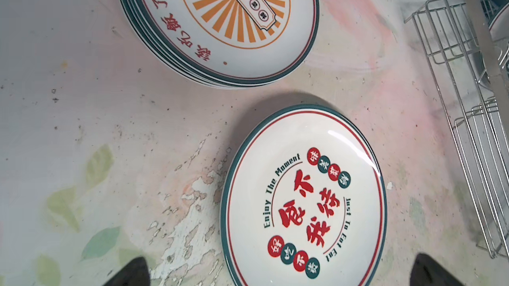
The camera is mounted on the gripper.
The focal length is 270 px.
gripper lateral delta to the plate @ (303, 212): right: 2.9 cm
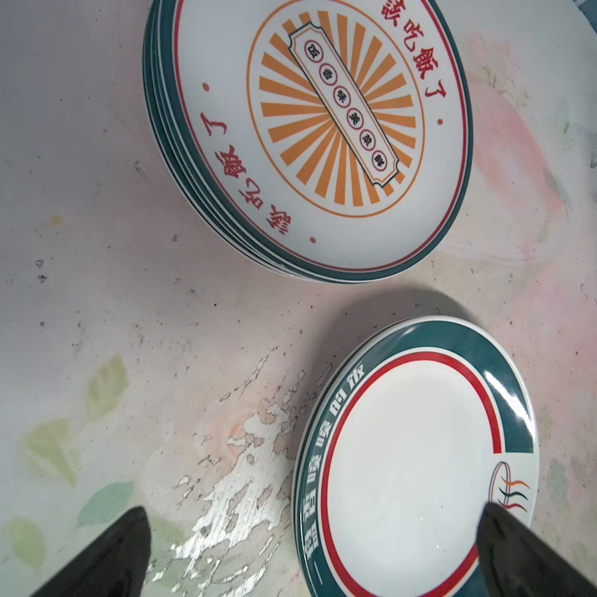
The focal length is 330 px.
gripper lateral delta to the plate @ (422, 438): right: 8.4 cm
